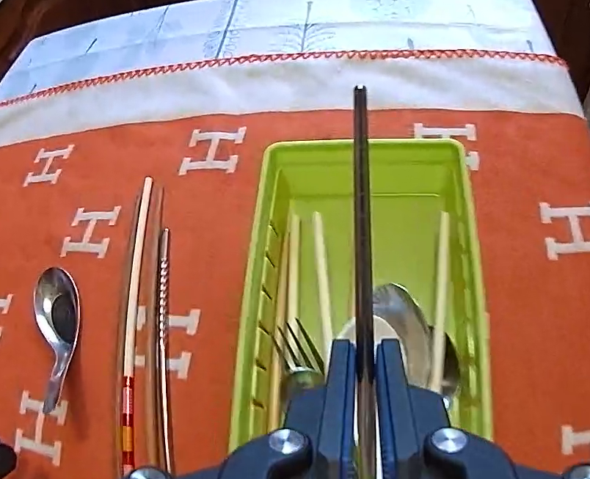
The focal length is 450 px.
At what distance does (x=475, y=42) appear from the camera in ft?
1.20

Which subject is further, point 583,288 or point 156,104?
point 156,104

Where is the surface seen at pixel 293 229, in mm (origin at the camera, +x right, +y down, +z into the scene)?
(-1, -6, 284)

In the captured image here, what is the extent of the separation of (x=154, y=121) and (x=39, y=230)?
0.14 m

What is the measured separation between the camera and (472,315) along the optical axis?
208mm

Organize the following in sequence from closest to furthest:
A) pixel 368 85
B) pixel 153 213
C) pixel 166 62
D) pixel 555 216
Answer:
pixel 555 216
pixel 153 213
pixel 368 85
pixel 166 62

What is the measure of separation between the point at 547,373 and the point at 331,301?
0.436 feet

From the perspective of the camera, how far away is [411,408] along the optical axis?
0.09 meters

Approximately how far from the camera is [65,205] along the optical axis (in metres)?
0.34

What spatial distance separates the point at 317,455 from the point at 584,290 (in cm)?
23.3

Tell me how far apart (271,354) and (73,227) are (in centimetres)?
20.1

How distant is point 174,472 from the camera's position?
0.23 metres

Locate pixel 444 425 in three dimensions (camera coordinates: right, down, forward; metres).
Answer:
(0.030, 0.039, 0.083)

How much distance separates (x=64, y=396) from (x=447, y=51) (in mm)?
405

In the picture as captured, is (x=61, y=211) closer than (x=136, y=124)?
Yes

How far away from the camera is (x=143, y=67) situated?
1.384 feet

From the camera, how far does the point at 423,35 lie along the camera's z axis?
14.96 inches

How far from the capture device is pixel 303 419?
0.297 ft

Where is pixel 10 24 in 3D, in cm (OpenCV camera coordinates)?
(-48.6, -34.2, 57.2)

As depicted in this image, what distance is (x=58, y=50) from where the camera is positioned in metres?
0.49

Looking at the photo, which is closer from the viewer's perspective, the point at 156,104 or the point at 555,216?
the point at 555,216

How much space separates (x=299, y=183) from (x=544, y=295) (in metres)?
0.17

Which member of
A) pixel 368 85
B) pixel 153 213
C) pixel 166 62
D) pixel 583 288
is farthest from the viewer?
pixel 166 62
